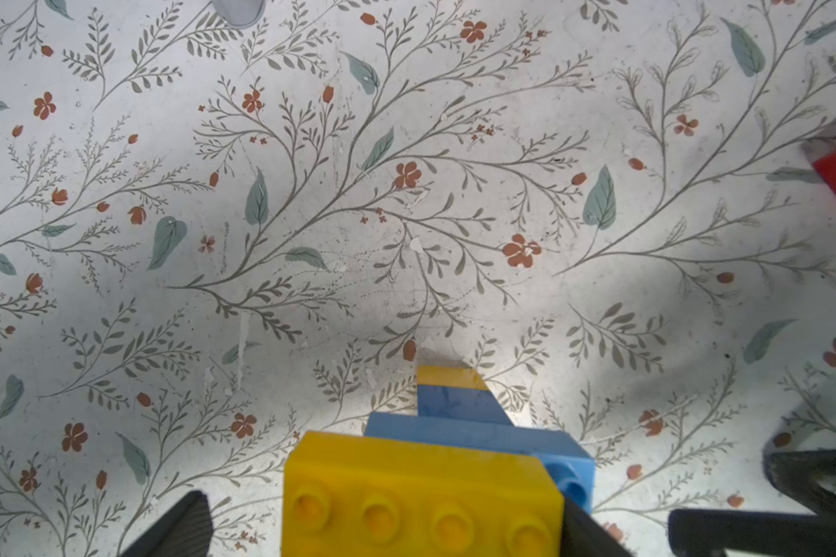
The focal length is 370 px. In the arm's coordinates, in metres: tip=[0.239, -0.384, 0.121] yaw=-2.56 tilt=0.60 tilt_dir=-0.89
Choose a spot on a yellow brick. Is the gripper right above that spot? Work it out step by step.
Yellow brick: at (414, 547)
Spot straight below the gripper: (371, 508)
Error right in the picture ≈ 0.010 m
Error up in the picture ≈ -0.002 m
Picture right, in the arm's axes = (cos(yaw), sin(yaw)) = (cos(-2.56), sin(-2.56)) = (-0.836, -0.549)
Picture up, in the arm's axes = (-sin(yaw), cos(yaw)) = (0.549, -0.836)
Move = error right * picture right + error up * picture up = 0.010 * (-0.836, -0.549) + (-0.002) * (0.549, -0.836) = (-0.009, -0.004) m
Target = tip + move = (0.239, -0.384) + (-0.009, -0.004) = (0.230, -0.388) m
Length of the move = sqrt((-0.009)^2 + (-0.004)^2) = 0.010 m
Lined up (within 0.02 m)? 0.010 < 0.02, so yes
